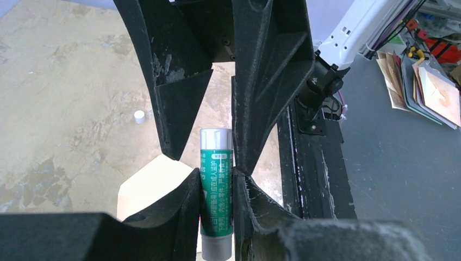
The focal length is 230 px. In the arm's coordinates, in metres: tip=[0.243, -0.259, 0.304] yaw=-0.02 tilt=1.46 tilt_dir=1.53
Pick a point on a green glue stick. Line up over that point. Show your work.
Green glue stick: pixel (216, 152)
Where the gripper would land: (221, 170)
Gap right in the image ≈ -0.005 m
Gap up in the image ≈ 0.000 m
Image right, in the arm's axes = (cos(yaw), sin(yaw)) = (cos(-0.02), sin(-0.02)) = (1.000, -0.020)
Image up, in the arm's axes = (-sin(yaw), cos(yaw)) = (0.020, 1.000)
Move = gap right · image right + gap up · image up = -0.005 · (1.000, -0.020) + 0.000 · (0.020, 1.000) = (-0.005, 0.000) m
Target = tip + move = (0.243, -0.259) + (-0.005, 0.000) = (0.238, -0.259) m
Distance to move = √((-0.005)² + 0.000²) = 0.005 m
Lined up before moving (within 0.02 m)? 0.005 < 0.02, so yes
